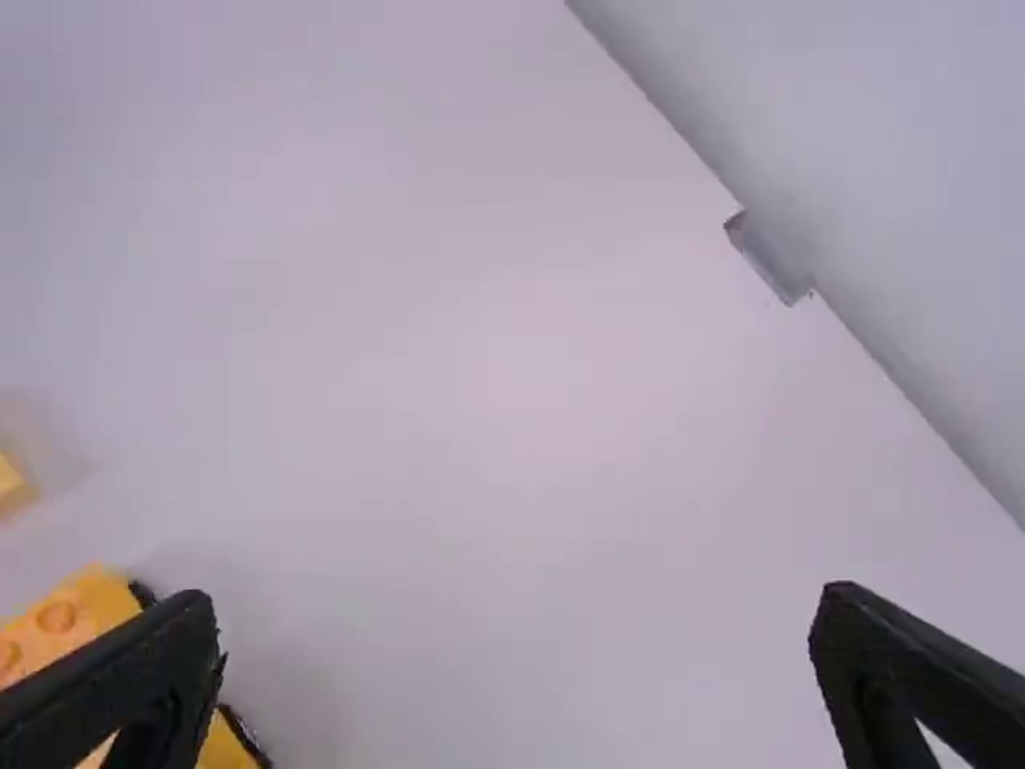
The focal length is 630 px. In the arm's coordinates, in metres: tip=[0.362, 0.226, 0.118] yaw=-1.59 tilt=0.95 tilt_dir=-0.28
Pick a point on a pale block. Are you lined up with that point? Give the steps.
Pale block: at (15, 483)
Where the gripper would land, going straight down: (375, 664)
Gap right in the picture ≈ -0.120 m
Gap up in the picture ≈ 0.050 m
Picture right, in the arm's axes = (cos(yaw), sin(yaw)) = (cos(-1.59), sin(-1.59)) = (-0.019, -1.000)
Picture up, in the arm's axes = (-sin(yaw), cos(yaw)) = (1.000, -0.019)
Move = gap right · picture right + gap up · picture up = -0.120 · (-0.019, -1.000) + 0.050 · (1.000, -0.019) = (0.052, 0.119) m
Target = tip + move = (0.362, 0.226) + (0.052, 0.119) = (0.414, 0.345) m
Length of the move = √(0.052² + 0.119²) = 0.130 m
Lined up (within 0.02 m)? 0.130 ≥ 0.02, so no
